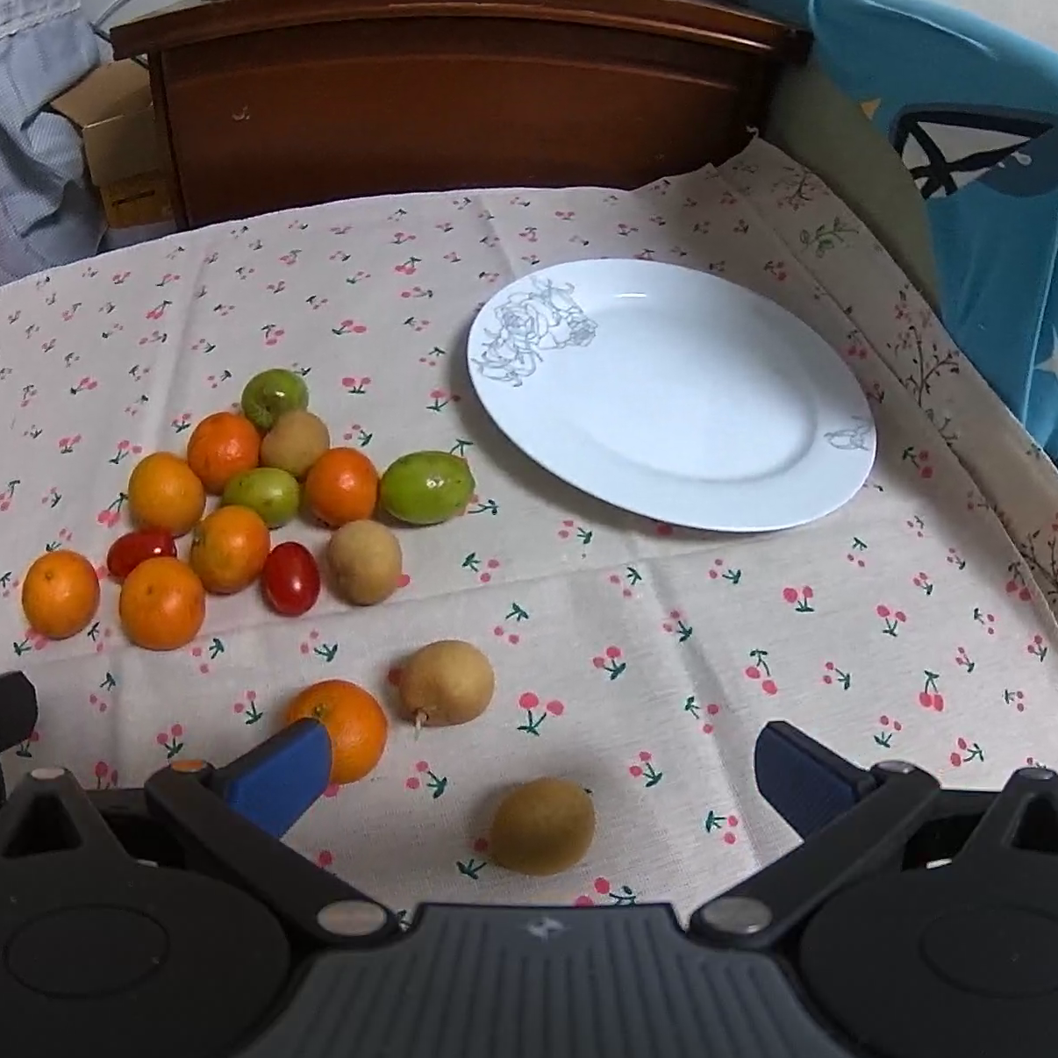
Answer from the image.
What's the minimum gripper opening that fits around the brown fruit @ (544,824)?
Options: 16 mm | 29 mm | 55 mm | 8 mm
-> 29 mm
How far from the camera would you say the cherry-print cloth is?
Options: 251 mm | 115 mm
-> 251 mm
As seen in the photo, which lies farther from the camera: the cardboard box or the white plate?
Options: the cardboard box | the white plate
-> the cardboard box
